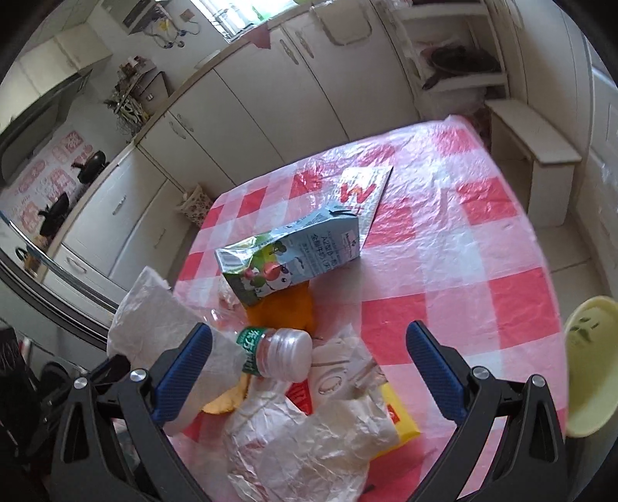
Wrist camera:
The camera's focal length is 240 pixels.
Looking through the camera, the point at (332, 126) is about 40in away.
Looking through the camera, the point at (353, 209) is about 11in away.
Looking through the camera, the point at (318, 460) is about 5in away.
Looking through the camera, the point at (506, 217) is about 7in away.
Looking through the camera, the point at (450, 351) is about 3in away.
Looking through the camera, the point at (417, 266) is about 8in away.
